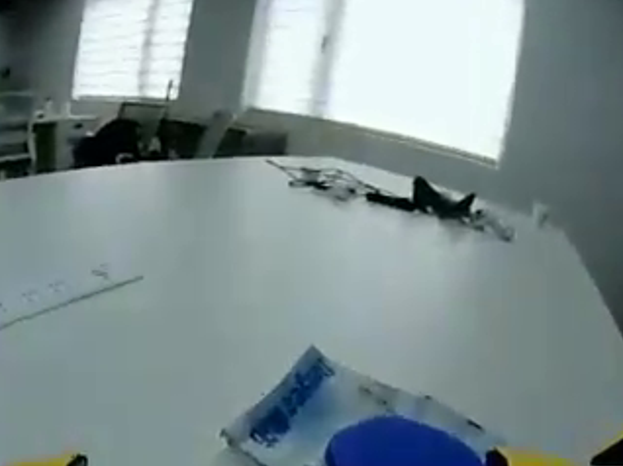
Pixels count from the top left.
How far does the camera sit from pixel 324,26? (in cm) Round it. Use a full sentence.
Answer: Seen from the camera, pixel 324,26 lies at a depth of 248 centimeters.
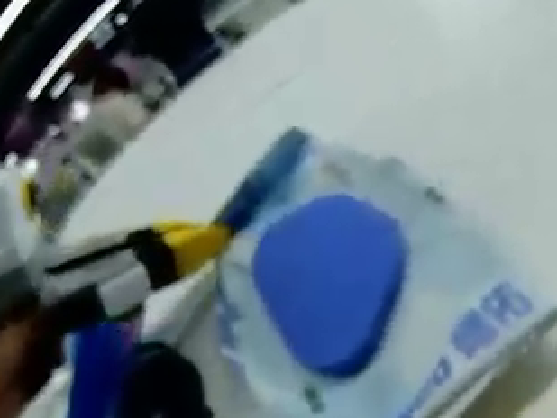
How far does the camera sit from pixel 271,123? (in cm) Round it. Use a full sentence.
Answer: Seen from the camera, pixel 271,123 lies at a depth of 38 centimeters.
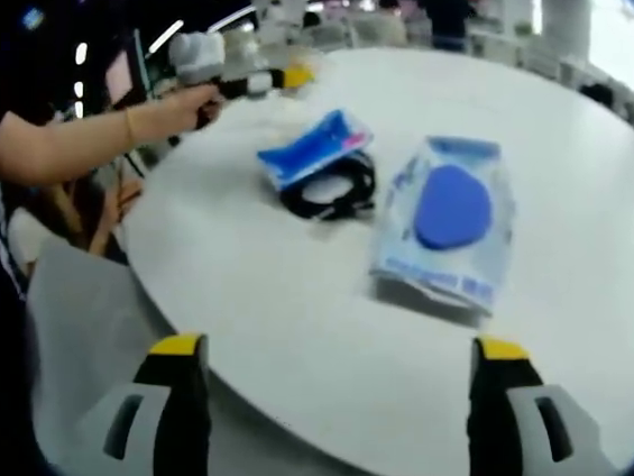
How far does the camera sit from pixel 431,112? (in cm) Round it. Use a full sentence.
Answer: Seen from the camera, pixel 431,112 lies at a depth of 34 centimeters.
